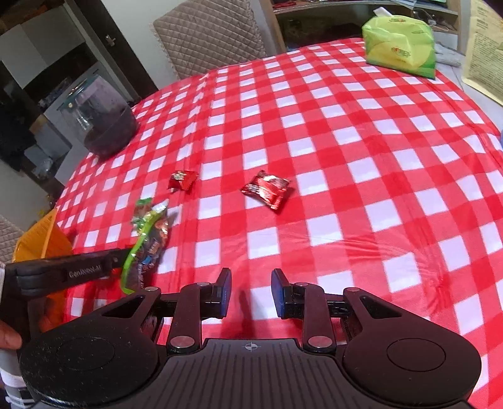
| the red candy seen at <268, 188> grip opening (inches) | 1.1 |
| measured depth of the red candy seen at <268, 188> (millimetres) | 230 |
